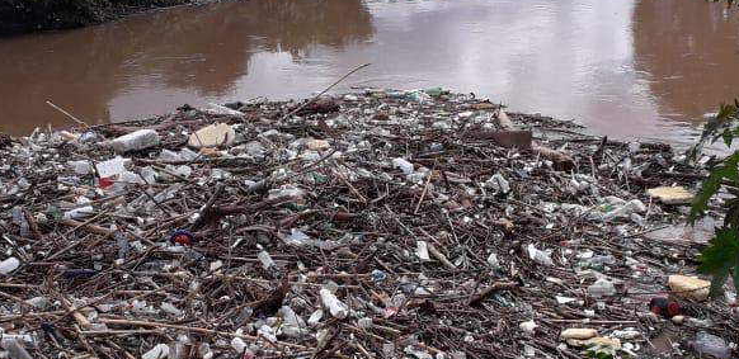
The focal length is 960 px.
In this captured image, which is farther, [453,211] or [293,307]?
[453,211]

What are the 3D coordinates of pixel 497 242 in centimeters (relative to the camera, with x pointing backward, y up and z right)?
(-477, -31, 63)

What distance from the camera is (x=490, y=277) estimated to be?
14.6 ft

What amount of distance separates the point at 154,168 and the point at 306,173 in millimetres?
843

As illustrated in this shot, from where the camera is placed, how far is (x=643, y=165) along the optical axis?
6.06 meters

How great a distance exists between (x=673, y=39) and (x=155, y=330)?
732 centimetres

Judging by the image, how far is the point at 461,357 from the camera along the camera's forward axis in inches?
150

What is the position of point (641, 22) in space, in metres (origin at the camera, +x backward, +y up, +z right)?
(-10.40, 1.71, 2.95)

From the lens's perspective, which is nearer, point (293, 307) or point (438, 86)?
point (293, 307)

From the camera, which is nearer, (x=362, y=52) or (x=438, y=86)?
(x=438, y=86)

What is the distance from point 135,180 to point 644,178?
301cm

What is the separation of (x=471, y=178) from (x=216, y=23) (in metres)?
6.61

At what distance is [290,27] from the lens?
11108mm

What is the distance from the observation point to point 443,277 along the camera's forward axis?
4432 mm

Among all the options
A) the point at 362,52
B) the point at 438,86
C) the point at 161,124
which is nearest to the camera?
the point at 161,124

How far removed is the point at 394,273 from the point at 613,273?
109 cm

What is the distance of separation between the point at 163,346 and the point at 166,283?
52 cm

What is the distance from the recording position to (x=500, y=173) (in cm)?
559

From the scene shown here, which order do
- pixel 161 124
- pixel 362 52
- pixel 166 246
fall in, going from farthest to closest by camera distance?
pixel 362 52 > pixel 161 124 > pixel 166 246

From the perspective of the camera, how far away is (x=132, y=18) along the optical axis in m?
11.7

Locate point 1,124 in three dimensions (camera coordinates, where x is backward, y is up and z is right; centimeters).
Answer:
(-773, 44, -296)

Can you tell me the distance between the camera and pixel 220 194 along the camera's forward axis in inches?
189

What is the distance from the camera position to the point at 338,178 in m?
5.09
